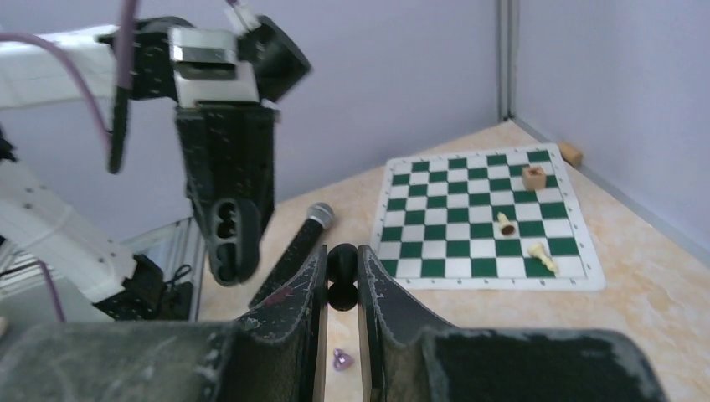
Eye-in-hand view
**Note to self: check how much farther the spot at (331, 135) is from the camera than the spot at (66, 387).**
That's about 75.8 cm.

**Which one is more distant from the lens: the spot at (608, 172) or the spot at (272, 86)?**
Probably the spot at (608, 172).

**Which is farther out, the spot at (48, 53) or the spot at (563, 255)?**
The spot at (563, 255) is more distant.

**Report the point-to-point distance between the spot at (66, 387) and the spot at (637, 54).**
64.3 cm

**How far off is the spot at (637, 54) from whoever took this picture?**
Approximately 48.2 cm.

**What's the spatial distance between the spot at (563, 255) and the spot at (331, 135)?**
49.5 cm

